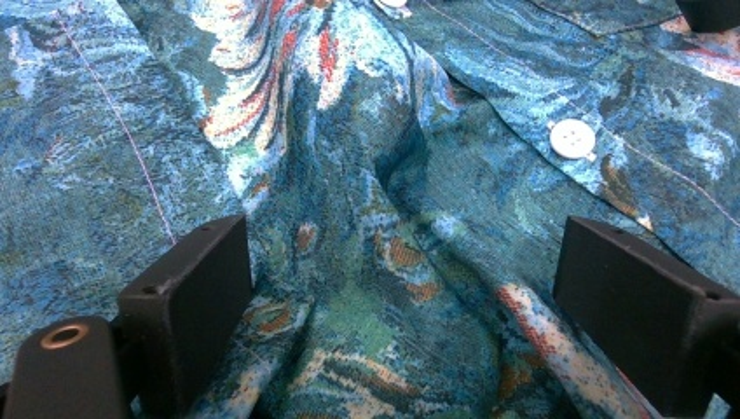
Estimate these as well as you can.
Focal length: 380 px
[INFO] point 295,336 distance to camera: 3 in
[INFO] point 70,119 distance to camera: 4 in
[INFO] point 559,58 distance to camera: 5 in
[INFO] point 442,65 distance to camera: 5 in
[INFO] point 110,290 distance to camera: 3 in
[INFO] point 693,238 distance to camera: 4 in
